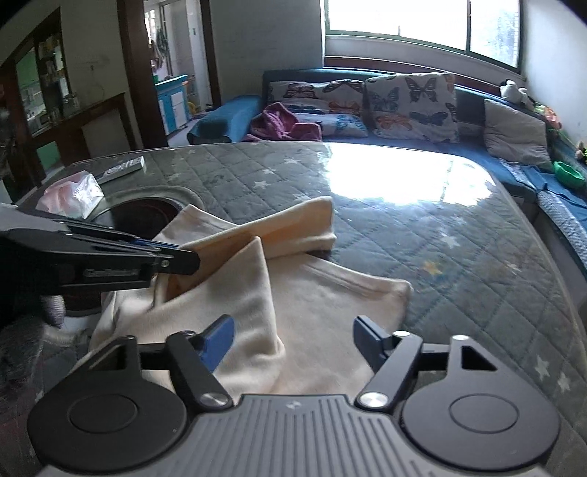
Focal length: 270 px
Straight-line distance, the surface at (148, 201) to the surface at (199, 80): 4.16 meters.
Straight-line distance, the surface at (300, 382) to the surface at (373, 131): 1.66 meters.
Straight-line distance, the surface at (162, 262) to the surface at (80, 152): 3.02 meters.
Between the surface at (199, 80) and the surface at (300, 382), the object deeper in the scene is the surface at (199, 80).
